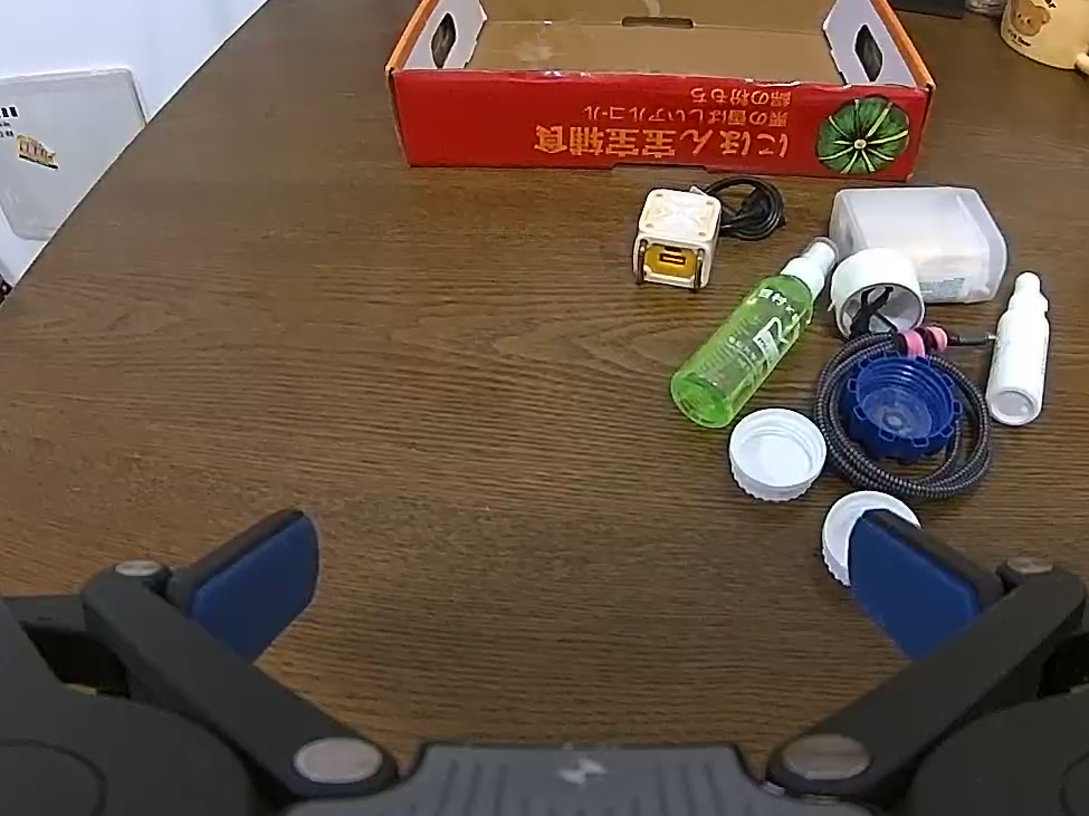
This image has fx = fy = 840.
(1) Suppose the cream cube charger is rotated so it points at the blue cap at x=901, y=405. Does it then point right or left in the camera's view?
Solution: right
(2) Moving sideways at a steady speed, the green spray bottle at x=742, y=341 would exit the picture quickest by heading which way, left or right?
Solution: right
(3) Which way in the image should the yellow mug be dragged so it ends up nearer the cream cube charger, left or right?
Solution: left
